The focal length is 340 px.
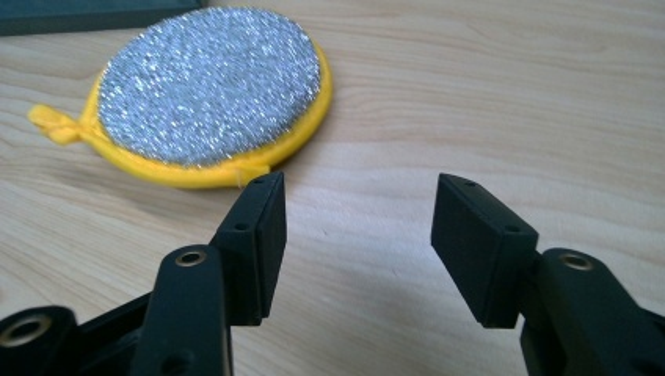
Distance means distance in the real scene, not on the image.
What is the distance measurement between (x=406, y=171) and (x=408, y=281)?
5.2cm

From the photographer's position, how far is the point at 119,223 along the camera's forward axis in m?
0.159

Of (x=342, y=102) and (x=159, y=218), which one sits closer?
(x=159, y=218)

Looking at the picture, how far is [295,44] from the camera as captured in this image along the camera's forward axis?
174 mm

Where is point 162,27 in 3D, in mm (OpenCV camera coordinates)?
(-91, -86, 182)

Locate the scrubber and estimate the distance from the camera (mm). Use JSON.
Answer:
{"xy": [207, 97], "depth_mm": 156}

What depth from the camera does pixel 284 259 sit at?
0.479ft

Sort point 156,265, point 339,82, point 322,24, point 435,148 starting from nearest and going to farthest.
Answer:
point 156,265
point 435,148
point 339,82
point 322,24

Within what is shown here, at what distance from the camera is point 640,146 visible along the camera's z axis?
0.531ft

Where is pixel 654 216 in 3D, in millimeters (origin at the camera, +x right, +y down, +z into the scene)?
(138, 13, 145)

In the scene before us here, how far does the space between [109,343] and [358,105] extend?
152mm

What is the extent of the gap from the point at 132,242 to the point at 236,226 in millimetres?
107

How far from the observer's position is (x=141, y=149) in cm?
14.6

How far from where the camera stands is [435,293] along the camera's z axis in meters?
0.136

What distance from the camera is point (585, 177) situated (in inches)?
6.14

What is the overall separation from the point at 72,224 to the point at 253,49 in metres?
0.121

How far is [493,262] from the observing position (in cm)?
7.4

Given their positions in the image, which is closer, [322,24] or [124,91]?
[124,91]
